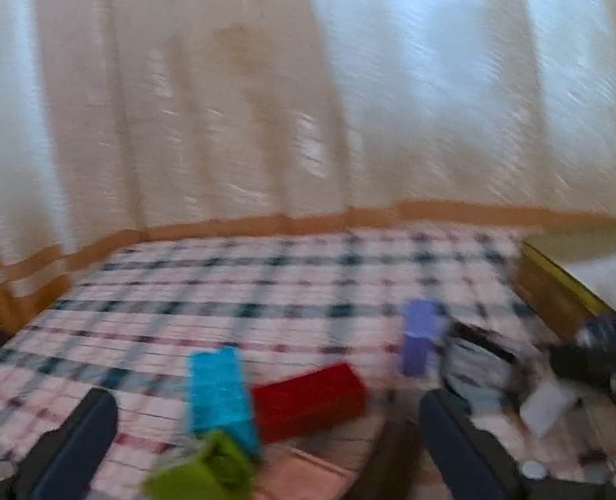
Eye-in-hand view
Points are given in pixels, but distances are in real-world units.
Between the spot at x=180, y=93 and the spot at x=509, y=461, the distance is 498 mm.
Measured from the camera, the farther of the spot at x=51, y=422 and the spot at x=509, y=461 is the spot at x=51, y=422.
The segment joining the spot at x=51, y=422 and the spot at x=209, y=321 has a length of 164 mm.
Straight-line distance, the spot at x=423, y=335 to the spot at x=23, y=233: 642 mm.
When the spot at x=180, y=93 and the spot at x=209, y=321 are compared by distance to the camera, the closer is the spot at x=209, y=321.
